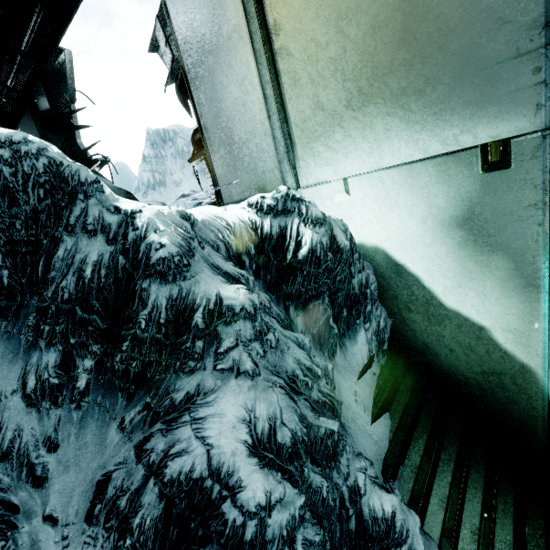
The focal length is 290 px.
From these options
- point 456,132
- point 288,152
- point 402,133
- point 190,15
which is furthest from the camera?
point 190,15

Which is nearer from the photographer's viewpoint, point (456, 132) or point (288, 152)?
point (456, 132)

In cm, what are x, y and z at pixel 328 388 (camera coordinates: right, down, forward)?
(28, 59, 152)

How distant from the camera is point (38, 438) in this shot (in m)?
0.92

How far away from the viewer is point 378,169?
84.6 inches

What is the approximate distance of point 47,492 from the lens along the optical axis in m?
0.90

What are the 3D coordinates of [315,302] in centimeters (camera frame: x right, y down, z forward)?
(25, 17, 181)

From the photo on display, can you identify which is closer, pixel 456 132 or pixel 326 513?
pixel 326 513

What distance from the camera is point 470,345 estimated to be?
222 centimetres

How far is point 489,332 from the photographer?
2.10 metres

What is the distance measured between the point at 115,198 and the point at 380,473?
1997 millimetres

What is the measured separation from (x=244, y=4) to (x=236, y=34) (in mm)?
250

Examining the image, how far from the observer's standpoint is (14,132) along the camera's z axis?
92cm

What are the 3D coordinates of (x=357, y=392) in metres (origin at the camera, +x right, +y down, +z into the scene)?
(0.55, 0.79, 1.97)

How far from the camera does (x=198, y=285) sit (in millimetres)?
1101

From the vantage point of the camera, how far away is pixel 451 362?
7.74ft

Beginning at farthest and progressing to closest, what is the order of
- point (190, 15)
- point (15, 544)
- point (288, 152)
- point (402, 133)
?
point (190, 15) → point (288, 152) → point (402, 133) → point (15, 544)

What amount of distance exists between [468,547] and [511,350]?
1.22m

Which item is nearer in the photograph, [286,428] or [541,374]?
[286,428]

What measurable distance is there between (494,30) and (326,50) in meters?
1.00

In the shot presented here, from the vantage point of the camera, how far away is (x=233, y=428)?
944 mm

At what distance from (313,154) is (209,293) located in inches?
70.2

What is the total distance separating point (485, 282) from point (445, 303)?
0.31 meters
